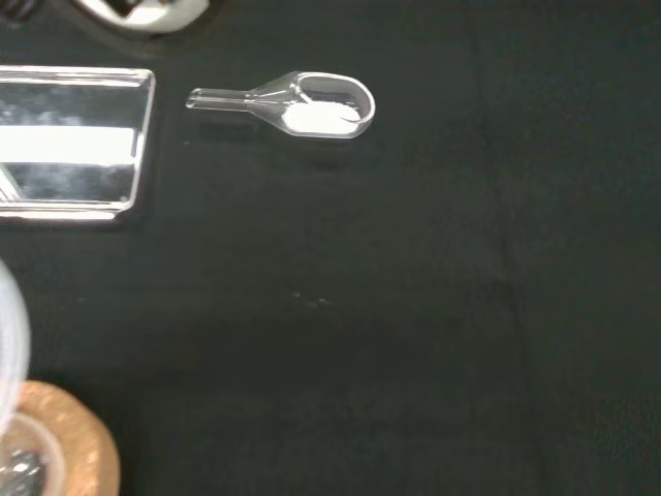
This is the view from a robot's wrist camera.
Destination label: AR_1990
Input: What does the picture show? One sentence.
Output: A dark surface holds a small clear glass vessel with a narrow neck and white material in it, beside a clear rectangular tray, with a cork-like ring and other items partly visible at the left edge.
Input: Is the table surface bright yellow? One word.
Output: No
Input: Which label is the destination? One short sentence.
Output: The destination label is AR_1990.
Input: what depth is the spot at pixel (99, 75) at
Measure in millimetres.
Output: approx. 378 millimeters
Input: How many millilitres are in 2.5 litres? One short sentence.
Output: There are 2500 millilitres in 2.5 litres.
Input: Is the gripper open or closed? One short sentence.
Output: I can't tell, because the gripper's fingers aren't clearly visible.
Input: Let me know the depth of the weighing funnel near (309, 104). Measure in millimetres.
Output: approx. 365 millimeters
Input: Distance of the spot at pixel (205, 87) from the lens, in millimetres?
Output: approx. 379 millimeters
